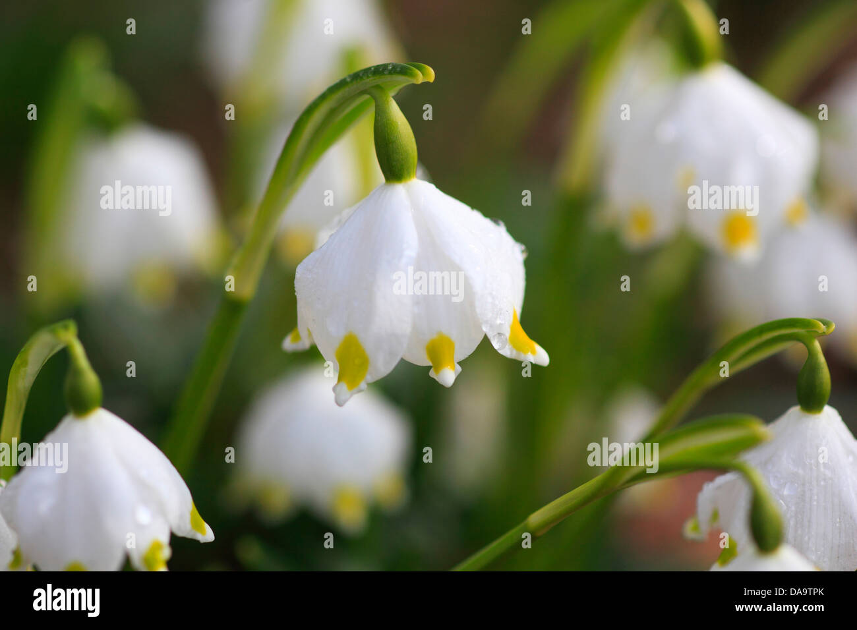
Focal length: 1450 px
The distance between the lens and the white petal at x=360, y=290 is 0.139 metres.
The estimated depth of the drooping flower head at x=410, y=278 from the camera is 0.139 metres.
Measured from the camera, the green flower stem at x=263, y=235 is 0.156 metres away.
